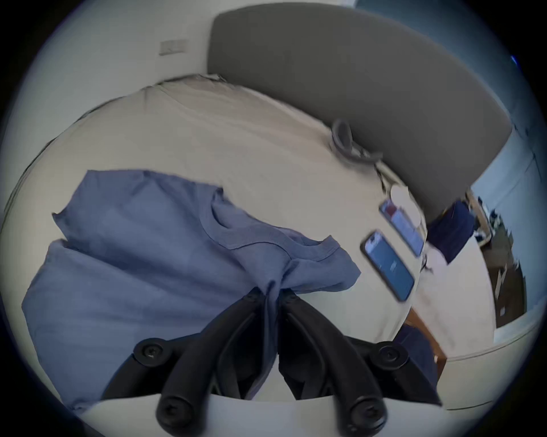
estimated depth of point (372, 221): 30.0cm.
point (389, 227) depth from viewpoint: 30.6cm.
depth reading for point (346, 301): 20.3cm.
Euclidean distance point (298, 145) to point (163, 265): 38.8cm.
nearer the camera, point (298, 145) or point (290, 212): Point (290, 212).
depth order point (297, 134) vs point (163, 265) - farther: Point (297, 134).
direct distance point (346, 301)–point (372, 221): 18.1cm.
